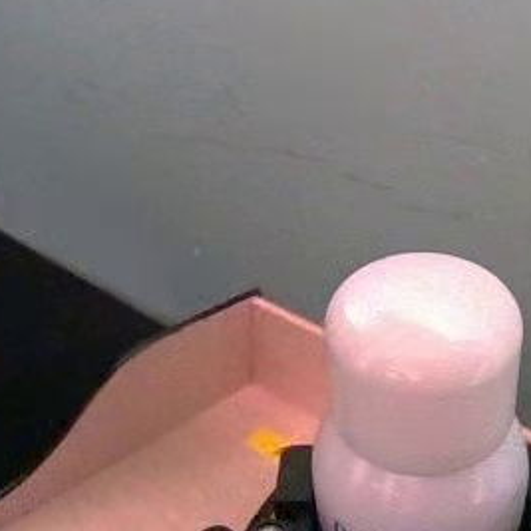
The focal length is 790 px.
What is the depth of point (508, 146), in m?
0.40
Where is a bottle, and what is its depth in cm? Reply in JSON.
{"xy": [418, 462], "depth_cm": 12.8}
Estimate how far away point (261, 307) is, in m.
0.41
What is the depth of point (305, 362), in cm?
40.2
